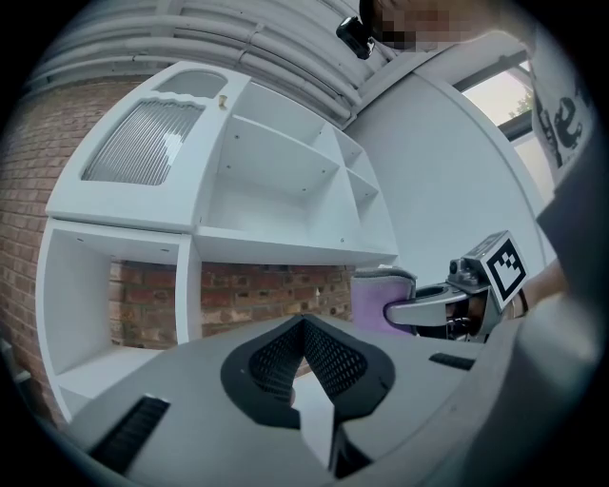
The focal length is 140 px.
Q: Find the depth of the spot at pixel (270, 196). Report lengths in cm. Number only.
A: 56.9
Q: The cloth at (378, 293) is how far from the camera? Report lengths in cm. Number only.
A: 17.4
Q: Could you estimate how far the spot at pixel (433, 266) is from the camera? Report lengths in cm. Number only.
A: 68.6
